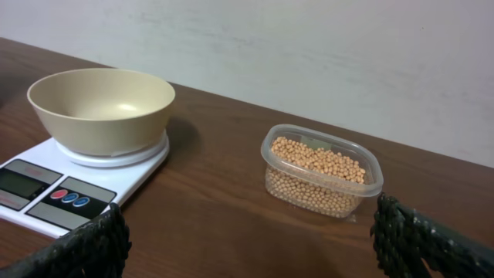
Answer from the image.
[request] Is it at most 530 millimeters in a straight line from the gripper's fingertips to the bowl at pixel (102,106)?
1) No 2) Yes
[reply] 2) Yes
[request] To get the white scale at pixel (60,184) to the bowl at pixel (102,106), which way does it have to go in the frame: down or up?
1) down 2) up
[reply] 2) up
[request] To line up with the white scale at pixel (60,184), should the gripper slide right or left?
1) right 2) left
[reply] 2) left
